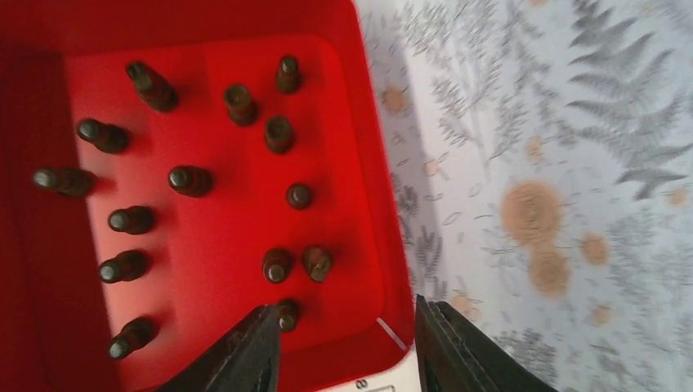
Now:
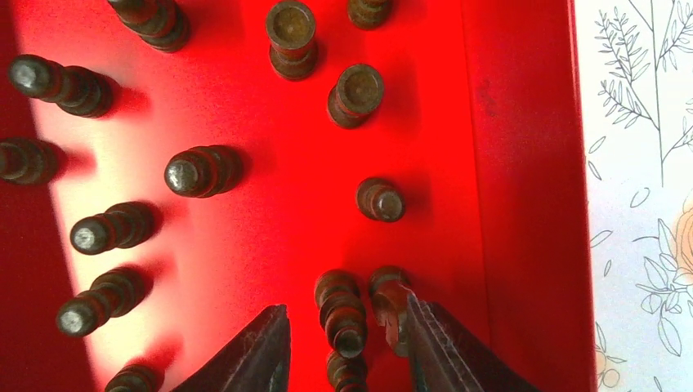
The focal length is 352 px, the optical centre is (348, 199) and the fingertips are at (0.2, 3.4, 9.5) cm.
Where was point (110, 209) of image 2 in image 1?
[129, 208]
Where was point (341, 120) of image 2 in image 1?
[274, 148]
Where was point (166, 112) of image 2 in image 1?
[162, 149]
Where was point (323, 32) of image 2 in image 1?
[260, 98]
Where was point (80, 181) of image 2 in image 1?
[106, 195]
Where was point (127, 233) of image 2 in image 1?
[139, 223]
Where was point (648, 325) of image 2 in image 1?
[492, 275]
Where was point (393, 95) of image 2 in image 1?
[306, 132]
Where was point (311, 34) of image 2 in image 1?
[248, 101]
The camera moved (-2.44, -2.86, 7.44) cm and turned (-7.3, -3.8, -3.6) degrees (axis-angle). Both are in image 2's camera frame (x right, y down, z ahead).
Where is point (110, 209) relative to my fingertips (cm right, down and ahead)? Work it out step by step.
In image 1: (129, 208)
Lens distortion: small
Corrected for the turn = (129, 208) rotated by (7.3, 3.8, 3.6) degrees = (160, 151)
Parallax in y = 151 - 209 = -58 px
Pixels from centre = 151 - 199 = -48 px
Depth = (focal length * move down - pixels from centre * move ahead) / parallax = (352 * (-2.86) - (-48) * 7.44) / (-58) = (-1006.72 - (-357.12)) / (-58) = -649.6 / (-58) = 11.2 cm
Right of the camera = (x - centre x) * depth / focal length = (110 - 348) * 11.2 / 352 = -7.6 cm
Down from the camera = (y - centre y) * depth / focal length = (209 - 199) * 11.2 / 352 = 0.3 cm
From the fingertips = (right, down, depth) - fingertips = (-7.6, 0.3, 11.2) - (0.2, 3.4, 9.5) = (-7.8, -3.1, 1.7) cm
If I closed now, would that point be between the fingertips? no
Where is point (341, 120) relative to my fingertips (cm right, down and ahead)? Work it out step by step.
In image 1: (274, 148)
Lens distortion: small
Corrected for the turn = (274, 148) rotated by (7.3, 3.8, 3.6) degrees = (301, 98)
Parallax in x = 301 - 341 = -40 px
Pixels from centre = 301 - 348 = -47 px
Depth = (focal length * move right - pixels from centre * move ahead) / parallax = (352 * (-2.44) - (-47) * 7.44) / (-40) = (-858.88 - (-349.68)) / (-40) = -509.2 / (-40) = 12.7 cm
Right of the camera = (x - centre x) * depth / focal length = (341 - 348) * 12.7 / 352 = -0.3 cm
Down from the camera = (y - centre y) * depth / focal length = (120 - 199) * 12.7 / 352 = -2.9 cm
From the fingertips = (right, down, depth) - fingertips = (-0.3, -2.9, 12.7) - (0.2, 3.4, 9.5) = (-0.5, -6.3, 3.2) cm
If I closed now, would that point be between the fingertips? no
